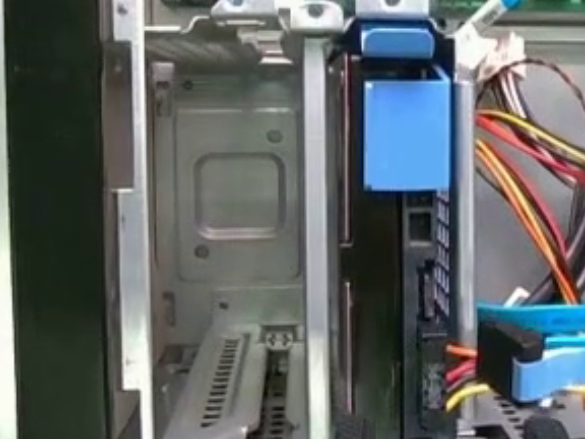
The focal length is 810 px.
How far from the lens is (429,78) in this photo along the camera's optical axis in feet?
0.645

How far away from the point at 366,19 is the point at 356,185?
40 mm

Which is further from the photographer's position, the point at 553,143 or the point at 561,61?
the point at 561,61

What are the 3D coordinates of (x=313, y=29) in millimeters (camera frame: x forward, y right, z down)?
(183, 5, -44)

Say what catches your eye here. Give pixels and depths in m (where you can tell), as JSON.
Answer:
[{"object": "disk", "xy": [407, 248], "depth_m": 0.195}, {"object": "blue data cable", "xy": [579, 356]}]

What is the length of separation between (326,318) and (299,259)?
5.96 inches

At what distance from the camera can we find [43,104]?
0.171 meters

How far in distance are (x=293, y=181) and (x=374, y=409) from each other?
15.6 centimetres

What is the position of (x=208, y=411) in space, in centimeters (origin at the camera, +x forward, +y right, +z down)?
(25.7, -2.5, 5.8)

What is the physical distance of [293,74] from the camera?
1.094 feet

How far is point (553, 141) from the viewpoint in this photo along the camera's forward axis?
265mm

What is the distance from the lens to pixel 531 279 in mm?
344

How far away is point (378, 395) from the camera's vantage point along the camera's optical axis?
0.201 m

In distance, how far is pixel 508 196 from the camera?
27.1cm

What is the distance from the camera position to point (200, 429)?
242 mm

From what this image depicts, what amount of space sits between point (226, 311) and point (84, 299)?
0.575 feet

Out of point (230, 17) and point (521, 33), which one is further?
point (521, 33)

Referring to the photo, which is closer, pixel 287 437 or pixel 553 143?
pixel 287 437
